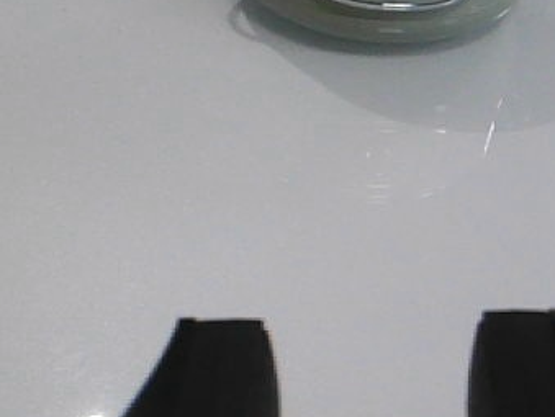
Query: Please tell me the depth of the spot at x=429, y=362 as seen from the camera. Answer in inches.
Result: about 15.0 inches
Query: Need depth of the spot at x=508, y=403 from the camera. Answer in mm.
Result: about 94 millimetres
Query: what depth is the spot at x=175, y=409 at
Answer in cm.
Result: about 9.5 centimetres
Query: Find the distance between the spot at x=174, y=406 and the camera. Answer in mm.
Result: about 96 millimetres
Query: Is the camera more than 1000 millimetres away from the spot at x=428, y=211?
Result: no
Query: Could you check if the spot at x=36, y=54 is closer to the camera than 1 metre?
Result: yes
